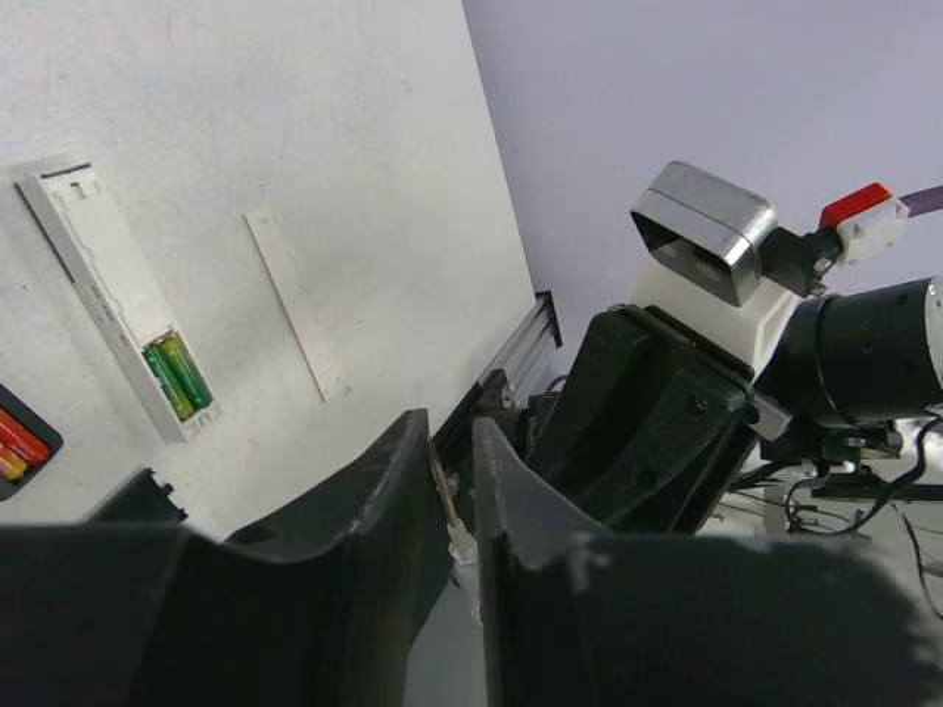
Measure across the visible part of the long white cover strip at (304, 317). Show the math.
True span ~ 14.9 cm
Endpoints: (258, 210), (337, 394)
Span in the image = sqrt((337 - 258)**2 + (394 - 210)**2) = 200 px
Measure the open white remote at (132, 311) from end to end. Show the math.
True span ~ 14.6 cm
Endpoints: (54, 171), (198, 430)
Span in the image = sqrt((198 - 54)**2 + (430 - 171)**2) = 296 px
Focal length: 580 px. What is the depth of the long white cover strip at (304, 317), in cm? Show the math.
Distance = focal length * true span / span in the image = 580 * 14.9 / 200 = 43.2 cm
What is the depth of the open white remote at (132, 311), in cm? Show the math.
Distance = focal length * true span / span in the image = 580 * 14.6 / 296 = 28.6 cm
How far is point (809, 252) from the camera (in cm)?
17.9
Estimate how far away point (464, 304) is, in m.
0.65
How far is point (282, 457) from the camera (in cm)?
40.8
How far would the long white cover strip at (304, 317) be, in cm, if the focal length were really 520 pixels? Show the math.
Distance = focal length * true span / span in the image = 520 * 14.9 / 200 = 38.7 cm
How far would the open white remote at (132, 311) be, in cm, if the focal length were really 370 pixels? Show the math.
Distance = focal length * true span / span in the image = 370 * 14.6 / 296 = 18.2 cm
